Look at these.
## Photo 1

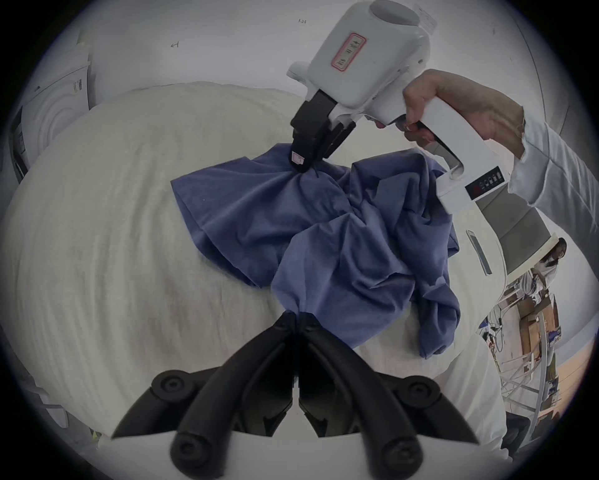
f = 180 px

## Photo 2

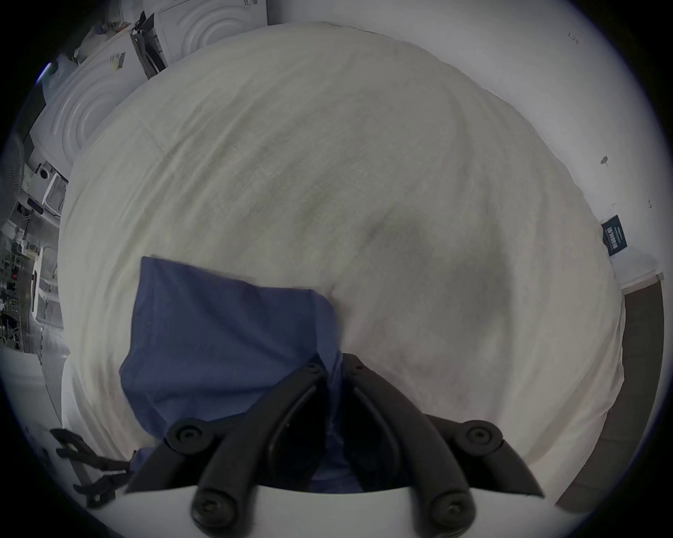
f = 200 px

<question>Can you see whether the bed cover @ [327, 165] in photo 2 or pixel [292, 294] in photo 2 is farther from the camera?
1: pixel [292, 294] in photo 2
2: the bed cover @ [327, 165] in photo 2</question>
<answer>2</answer>
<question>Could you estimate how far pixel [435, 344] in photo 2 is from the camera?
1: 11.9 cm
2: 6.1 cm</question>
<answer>1</answer>
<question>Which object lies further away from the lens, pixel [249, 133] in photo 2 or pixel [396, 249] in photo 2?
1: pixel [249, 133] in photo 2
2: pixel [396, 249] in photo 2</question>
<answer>1</answer>
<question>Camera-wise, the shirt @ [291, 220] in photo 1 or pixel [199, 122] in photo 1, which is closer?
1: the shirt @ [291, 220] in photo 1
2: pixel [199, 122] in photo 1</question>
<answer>1</answer>
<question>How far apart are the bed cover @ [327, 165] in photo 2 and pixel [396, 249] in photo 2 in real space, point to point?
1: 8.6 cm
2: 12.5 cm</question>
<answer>1</answer>
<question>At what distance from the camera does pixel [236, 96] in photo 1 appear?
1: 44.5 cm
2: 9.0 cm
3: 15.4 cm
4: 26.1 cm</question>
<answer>1</answer>
